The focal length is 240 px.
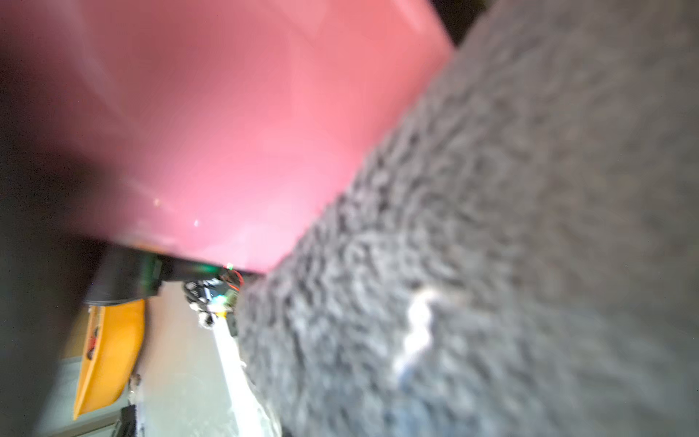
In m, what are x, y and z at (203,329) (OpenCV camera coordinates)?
(-0.207, 0.151, 0.351)

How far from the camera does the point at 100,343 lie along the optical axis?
0.463 meters

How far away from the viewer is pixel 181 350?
395mm

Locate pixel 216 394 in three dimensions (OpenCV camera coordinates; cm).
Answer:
(-16.1, 20.3, 30.0)

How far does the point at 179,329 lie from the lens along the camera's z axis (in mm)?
415

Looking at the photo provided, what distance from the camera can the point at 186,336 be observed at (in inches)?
15.34

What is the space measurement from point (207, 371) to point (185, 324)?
4.46 inches

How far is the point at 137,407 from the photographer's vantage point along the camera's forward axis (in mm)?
509

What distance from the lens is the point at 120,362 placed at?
49.4 centimetres

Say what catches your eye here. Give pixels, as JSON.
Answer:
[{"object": "pink thermos wall", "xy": [246, 133]}, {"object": "cloth", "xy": [492, 264]}]

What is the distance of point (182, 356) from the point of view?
38.9cm

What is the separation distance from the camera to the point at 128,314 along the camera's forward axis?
1.696 feet
